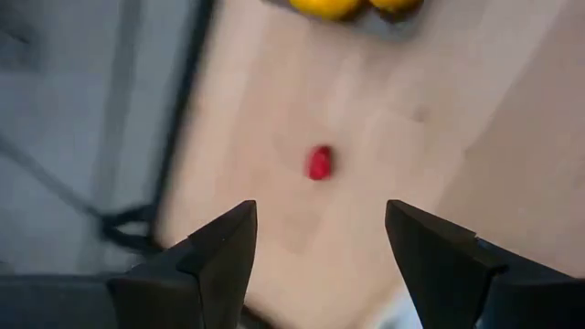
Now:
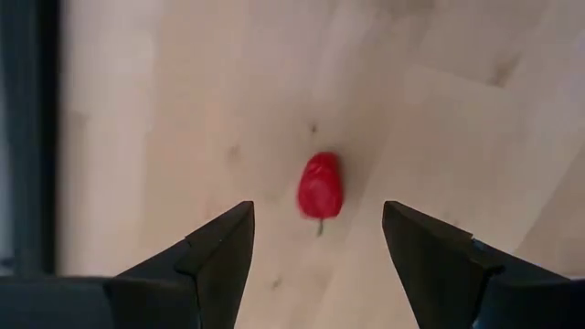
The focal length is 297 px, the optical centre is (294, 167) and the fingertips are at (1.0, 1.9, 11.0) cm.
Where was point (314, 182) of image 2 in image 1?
[314, 159]
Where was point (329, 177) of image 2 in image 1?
[324, 158]
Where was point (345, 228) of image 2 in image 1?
[333, 188]
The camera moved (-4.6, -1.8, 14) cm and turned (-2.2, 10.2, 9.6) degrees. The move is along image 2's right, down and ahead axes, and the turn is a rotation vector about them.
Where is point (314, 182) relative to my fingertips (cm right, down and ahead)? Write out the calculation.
In image 1: (314, 159)
Lens distortion: small
Corrected for the turn = (314, 159) rotated by (2.2, -10.2, -9.6) degrees = (259, 149)
Disparity in x = 259 − 314 = -55 px
Pixels from centre = 259 − 294 = -35 px
Depth = (focal length × move right − pixels from centre × move ahead) ÷ disparity = (297 × (-4.6) − (-35) × 14) ÷ (-55) = (-1366.2 − (-490)) ÷ (-55) = -876.2 ÷ (-55) = 15.9 cm
Right of the camera = (x − centre x) × depth ÷ focal length = (314 − 294) × 15.9 ÷ 297 = 1.1 cm
Down from the camera = (y − centre y) × depth ÷ focal length = (182 − 167) × 15.9 ÷ 297 = 0.8 cm
Offset = (right, down, depth) − fingertips = (1.1, 0.8, 15.9) − (1.0, 1.9, 11.0) = (0.1, -1.1, 4.9) cm
Would closing now pinch that exact spot? no
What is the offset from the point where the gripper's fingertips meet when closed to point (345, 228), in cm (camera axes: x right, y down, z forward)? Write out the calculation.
In image 1: (333, 188)
Lens distortion: small
Corrected for the turn = (333, 188) rotated by (2.2, -10.2, -9.6) degrees = (282, 174)
Disparity in x = 282 − 345 = -63 px
Pixels from centre = 282 − 294 = -12 px
Depth = (focal length × move right − pixels from centre × move ahead) ÷ disparity = (297 × (-4.6) − (-12) × 14) ÷ (-63) = (-1366.2 − (-168)) ÷ (-63) = -1198.2 ÷ (-63) = 19.0 cm
Right of the camera = (x − centre x) × depth ÷ focal length = (345 − 294) × 19.0 ÷ 297 = 3.3 cm
Down from the camera = (y − centre y) × depth ÷ focal length = (228 − 167) × 19.0 ÷ 297 = 3.9 cm
Offset = (right, down, depth) − fingertips = (3.3, 3.9, 19.0) − (1.0, 1.9, 11.0) = (2.3, 2.0, 8.0) cm
Would closing now pinch that exact spot? no
